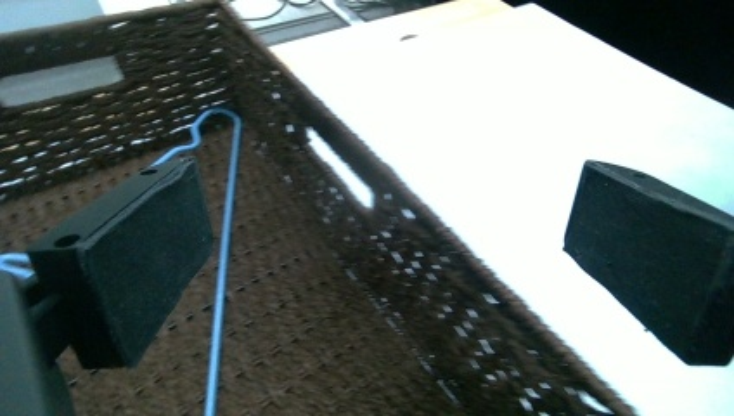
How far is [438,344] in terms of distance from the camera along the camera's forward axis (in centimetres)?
22.1

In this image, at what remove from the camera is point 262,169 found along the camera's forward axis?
341mm

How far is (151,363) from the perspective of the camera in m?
0.233

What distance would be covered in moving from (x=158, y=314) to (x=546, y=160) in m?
0.401

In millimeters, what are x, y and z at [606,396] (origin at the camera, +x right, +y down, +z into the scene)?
(84, 66, 131)

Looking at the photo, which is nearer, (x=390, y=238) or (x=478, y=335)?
(x=478, y=335)

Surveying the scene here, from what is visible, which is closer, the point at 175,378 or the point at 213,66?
the point at 175,378

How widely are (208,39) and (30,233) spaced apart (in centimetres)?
20.4

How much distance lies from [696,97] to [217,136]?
60.3 cm

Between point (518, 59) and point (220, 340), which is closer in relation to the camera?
point (220, 340)

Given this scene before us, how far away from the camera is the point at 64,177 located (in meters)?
0.313

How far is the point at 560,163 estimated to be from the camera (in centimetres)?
39.2

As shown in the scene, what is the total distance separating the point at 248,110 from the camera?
34.5cm

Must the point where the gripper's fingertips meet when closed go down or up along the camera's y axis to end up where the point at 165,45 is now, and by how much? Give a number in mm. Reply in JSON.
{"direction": "up", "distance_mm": 127}

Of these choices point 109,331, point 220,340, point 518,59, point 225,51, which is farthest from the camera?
point 518,59

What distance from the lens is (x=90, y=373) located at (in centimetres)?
22.6

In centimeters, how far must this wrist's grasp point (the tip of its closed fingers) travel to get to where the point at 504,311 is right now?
8.9

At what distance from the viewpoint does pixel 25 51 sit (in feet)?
0.835

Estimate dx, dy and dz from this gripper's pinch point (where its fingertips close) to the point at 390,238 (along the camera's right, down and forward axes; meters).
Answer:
(0.009, 0.022, 0.111)

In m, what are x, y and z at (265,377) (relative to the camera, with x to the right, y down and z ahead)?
(-0.064, 0.105, 0.234)

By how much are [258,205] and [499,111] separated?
29.6cm

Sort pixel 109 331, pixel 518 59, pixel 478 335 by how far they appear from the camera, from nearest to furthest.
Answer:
pixel 109 331 < pixel 478 335 < pixel 518 59

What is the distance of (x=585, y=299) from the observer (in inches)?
11.63

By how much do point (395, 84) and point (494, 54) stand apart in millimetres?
171

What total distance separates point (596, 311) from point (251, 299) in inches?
10.28

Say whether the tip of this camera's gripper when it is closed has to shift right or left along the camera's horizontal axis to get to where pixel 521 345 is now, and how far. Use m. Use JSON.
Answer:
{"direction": "right", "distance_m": 0.061}

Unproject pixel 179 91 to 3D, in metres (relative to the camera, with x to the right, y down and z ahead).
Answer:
(-0.167, -0.104, 0.332)
